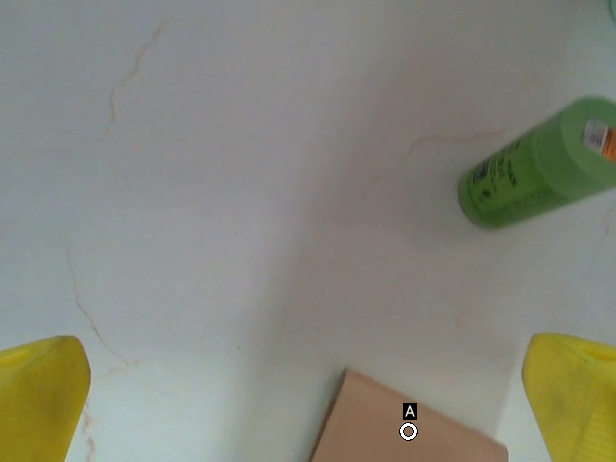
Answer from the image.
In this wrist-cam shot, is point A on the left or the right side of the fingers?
right
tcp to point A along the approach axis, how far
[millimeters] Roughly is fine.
approx. 93 mm
